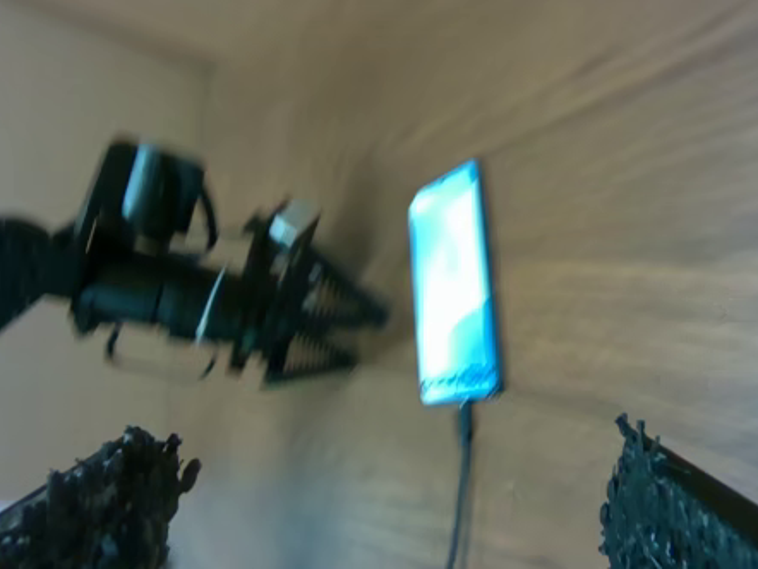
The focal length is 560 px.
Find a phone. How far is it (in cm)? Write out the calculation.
Pixel: (450, 268)
Opposite edges: (444, 176), (462, 401)
Apparent size = √((462 - 444)² + (401 - 176)²) = 226 px
Real size ≈ 16.0 cm
Distance from the camera = focal length × real size / apparent size = 560 × 16.0 / 226 = 39.6 cm
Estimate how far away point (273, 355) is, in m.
0.447
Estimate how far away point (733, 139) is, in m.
0.255
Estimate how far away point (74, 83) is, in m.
0.903
